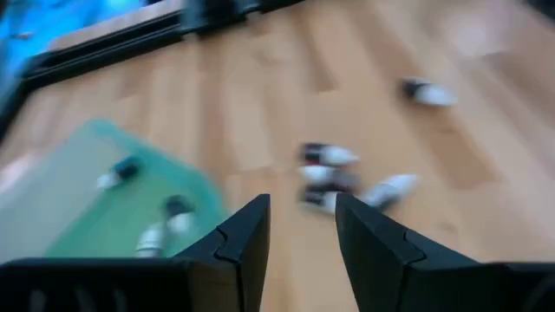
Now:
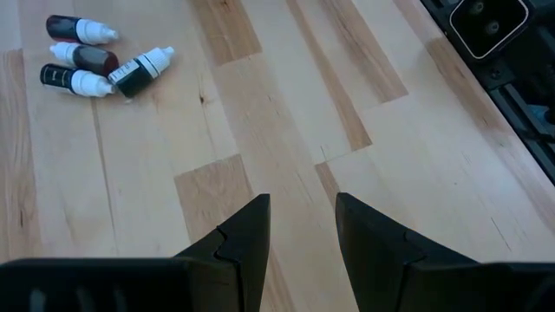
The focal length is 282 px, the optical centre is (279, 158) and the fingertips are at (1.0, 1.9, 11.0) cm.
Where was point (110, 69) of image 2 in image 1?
[359, 191]
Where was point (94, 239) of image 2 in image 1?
out of view
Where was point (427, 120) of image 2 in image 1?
out of view
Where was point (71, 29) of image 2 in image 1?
[319, 152]
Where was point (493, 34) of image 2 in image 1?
out of view
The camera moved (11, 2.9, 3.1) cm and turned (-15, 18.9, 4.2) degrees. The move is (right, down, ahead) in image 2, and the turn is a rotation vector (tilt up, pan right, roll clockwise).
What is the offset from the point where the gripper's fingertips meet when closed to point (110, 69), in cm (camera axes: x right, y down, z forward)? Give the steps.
In image 1: (359, 191)
Lens distortion: small
Corrected for the turn = (359, 191) rotated by (15, -18.9, -4.2) degrees = (263, 114)
Disparity in x = 263 - 110 = 153 px
Pixels from centre = 263 - 279 = -16 px
Depth = (focal length * move right - pixels from centre * move ahead) / disparity = (282 * 11 - (-16) * 3.1) / 153 = (3102 - (-49.6)) / 153 = 3151.6 / 153 = 20.6 cm
Right of the camera ~ -12.5 cm
Down from the camera ~ -6.6 cm
From the fingertips = (right, down, depth) - fingertips = (-12.5, -6.6, 20.6) - (1.0, 1.9, 11.0) = (-13.5, -8.5, 9.6) cm
If I closed now, would that point be between the fingertips? no
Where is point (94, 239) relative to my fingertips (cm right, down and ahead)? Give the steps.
In image 1: out of view, so can't triangulate
Estimated depth ~ 17.4 cm
Right of the camera = (x - centre x) * depth / focal length = (94 - 279) * 17.4 / 282 = -11.4 cm
Down from the camera = (y - centre y) * depth / focal length = (239 - 158) * 17.4 / 282 = 5.0 cm
From the fingertips = (right, down, depth) - fingertips = (-11.4, 5.0, 17.4) - (1.0, 1.9, 11.0) = (-12.4, 3.1, 6.4) cm
If I closed now, would that point be between the fingertips? no
